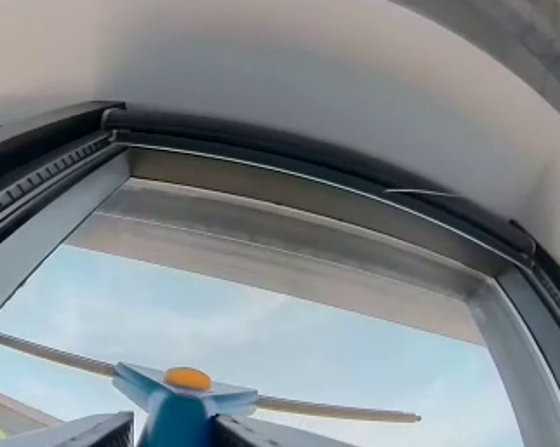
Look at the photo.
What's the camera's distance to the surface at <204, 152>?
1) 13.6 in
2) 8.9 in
1) 13.6 in
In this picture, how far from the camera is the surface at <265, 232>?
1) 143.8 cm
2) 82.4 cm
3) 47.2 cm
3) 47.2 cm
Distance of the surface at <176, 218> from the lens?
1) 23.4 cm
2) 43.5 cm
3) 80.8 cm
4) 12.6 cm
2) 43.5 cm
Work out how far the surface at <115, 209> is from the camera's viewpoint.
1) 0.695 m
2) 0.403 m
2) 0.403 m
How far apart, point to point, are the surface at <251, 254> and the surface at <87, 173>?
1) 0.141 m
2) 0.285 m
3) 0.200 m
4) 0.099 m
2) 0.285 m
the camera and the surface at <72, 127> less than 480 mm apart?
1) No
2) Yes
2) Yes
